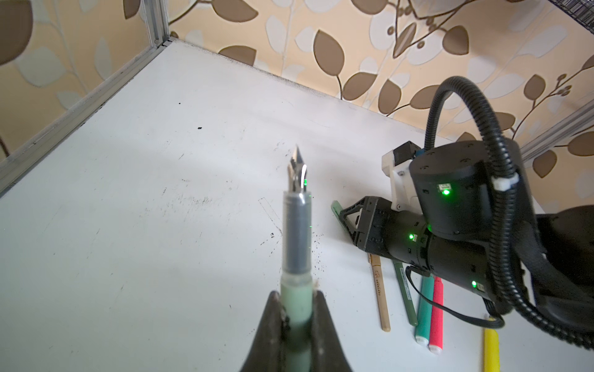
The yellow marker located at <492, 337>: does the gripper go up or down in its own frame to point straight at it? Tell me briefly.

Go down.

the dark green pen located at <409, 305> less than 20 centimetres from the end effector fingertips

no

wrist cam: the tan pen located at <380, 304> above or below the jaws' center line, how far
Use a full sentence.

In the gripper's frame, the tan pen located at <380, 304> sits relative to its pointing line, up or down, at 18.1 centimetres down.

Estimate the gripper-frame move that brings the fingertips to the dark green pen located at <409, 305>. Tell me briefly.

It's 16.4 centimetres right, 19.2 centimetres down and 13.1 centimetres forward.

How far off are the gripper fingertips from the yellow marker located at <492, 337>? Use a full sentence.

Measured from the fingertips, the yellow marker located at <492, 337> is 39.5 centimetres away.

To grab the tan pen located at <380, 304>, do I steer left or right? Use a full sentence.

Relative to the end effector, the tan pen located at <380, 304> falls on the right.

